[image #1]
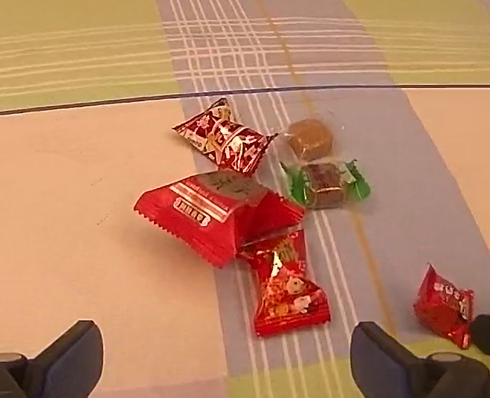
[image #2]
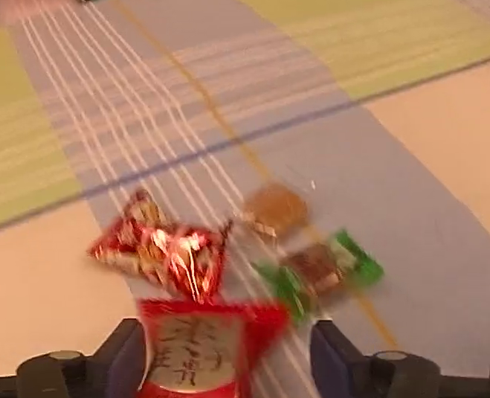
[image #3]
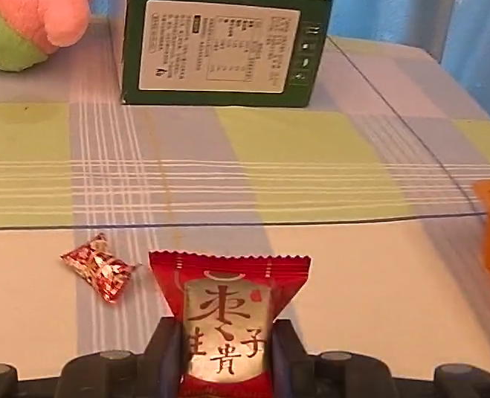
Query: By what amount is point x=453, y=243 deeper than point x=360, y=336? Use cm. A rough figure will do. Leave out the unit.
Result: 10
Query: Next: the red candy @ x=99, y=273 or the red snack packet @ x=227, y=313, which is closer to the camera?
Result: red snack packet
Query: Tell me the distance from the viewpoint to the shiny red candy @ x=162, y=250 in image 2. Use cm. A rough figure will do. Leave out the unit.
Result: 20
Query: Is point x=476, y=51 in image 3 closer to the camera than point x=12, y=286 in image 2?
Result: no
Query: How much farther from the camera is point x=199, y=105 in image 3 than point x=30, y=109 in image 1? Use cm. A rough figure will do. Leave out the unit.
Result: 25
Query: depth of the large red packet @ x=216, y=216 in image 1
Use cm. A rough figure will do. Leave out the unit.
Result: 23
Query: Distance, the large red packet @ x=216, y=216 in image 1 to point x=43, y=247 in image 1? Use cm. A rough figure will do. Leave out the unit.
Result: 9
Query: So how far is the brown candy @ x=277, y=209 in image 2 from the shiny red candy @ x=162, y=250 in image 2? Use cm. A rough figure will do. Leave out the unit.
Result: 5
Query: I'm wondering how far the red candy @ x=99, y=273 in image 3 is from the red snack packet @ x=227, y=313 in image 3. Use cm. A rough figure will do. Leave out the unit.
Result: 23
